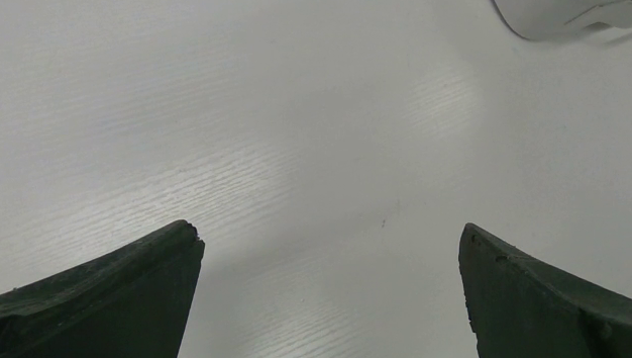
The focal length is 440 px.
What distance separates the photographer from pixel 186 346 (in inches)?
11.19

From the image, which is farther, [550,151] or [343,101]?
[550,151]

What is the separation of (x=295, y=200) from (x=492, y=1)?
0.241 m

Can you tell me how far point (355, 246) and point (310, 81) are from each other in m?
0.125

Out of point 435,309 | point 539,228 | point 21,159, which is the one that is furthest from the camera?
point 539,228

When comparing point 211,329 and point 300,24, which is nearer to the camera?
point 211,329

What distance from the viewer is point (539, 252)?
0.341 metres

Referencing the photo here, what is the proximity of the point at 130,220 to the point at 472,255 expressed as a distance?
231 mm

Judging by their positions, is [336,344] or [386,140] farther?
[386,140]

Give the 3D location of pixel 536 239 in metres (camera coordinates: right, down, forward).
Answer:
(0.178, 0.048, 0.342)

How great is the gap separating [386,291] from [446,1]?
23.9 centimetres

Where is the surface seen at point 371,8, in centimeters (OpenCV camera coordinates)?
(4.4, -13.4, 34.2)

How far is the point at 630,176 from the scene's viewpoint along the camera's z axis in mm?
368

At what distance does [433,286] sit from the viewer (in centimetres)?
32.0

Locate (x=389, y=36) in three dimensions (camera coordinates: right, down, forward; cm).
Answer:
(5.8, -11.1, 34.1)

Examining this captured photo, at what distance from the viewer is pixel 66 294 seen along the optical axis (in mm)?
86

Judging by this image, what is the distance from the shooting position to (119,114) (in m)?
0.296

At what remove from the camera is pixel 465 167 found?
0.338m

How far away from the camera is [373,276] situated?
31.3 cm

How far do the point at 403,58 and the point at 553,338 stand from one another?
292 millimetres

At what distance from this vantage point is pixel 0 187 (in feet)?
0.910

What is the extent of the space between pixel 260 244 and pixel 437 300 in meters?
0.137

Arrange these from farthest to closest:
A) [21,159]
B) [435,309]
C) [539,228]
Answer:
[539,228] > [435,309] > [21,159]
